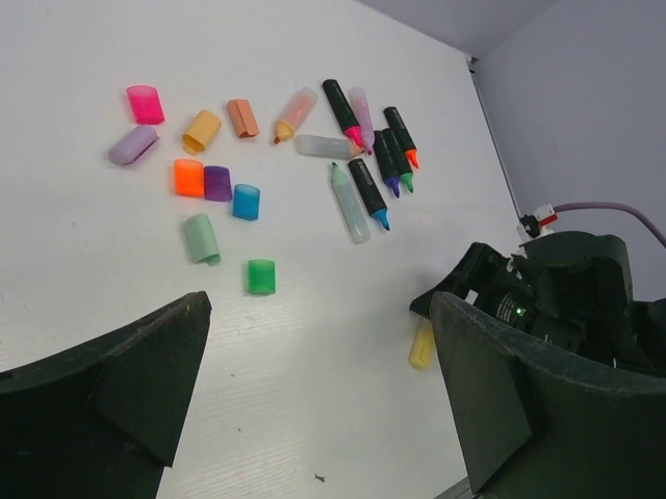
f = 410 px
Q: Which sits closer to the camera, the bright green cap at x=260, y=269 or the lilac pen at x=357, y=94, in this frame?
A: bright green cap
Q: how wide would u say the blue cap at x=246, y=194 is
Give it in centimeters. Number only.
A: 2.5
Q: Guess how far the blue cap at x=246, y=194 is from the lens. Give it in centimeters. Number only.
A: 39.6
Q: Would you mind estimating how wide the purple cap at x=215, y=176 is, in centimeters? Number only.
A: 2.4
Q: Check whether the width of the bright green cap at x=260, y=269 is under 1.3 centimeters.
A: no
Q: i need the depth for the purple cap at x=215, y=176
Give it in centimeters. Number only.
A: 38.3
